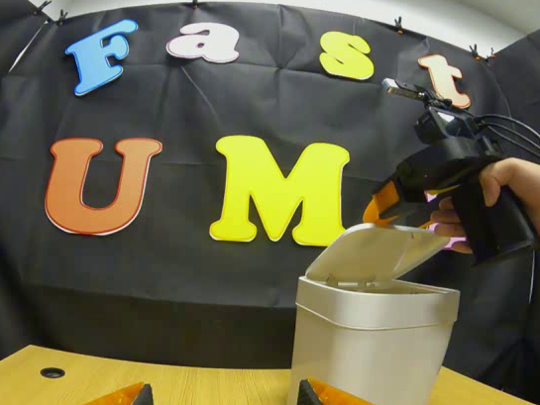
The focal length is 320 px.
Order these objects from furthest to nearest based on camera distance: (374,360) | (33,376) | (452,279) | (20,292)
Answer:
1. (452,279)
2. (20,292)
3. (33,376)
4. (374,360)

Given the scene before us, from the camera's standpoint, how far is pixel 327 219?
709 mm

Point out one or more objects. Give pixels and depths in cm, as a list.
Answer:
- bin (374, 343): 27.3 cm

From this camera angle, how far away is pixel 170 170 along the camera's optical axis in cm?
68.2

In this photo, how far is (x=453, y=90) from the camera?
865 millimetres

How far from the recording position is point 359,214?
2.385ft

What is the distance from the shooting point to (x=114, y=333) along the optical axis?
21.85 inches

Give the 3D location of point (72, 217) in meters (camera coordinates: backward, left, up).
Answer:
(-0.606, 0.434, -0.022)

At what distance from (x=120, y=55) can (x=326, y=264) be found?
832 mm

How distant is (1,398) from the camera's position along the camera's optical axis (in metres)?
0.242

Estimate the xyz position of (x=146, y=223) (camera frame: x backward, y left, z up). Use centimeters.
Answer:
(-63.6, 26.2, -4.5)

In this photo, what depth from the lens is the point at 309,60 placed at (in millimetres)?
837

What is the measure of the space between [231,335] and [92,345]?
1.027ft

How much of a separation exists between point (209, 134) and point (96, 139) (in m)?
0.277

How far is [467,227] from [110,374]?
0.617m

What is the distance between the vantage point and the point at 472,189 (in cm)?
26.8

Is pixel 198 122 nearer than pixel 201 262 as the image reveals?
No

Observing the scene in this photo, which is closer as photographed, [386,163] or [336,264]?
[336,264]
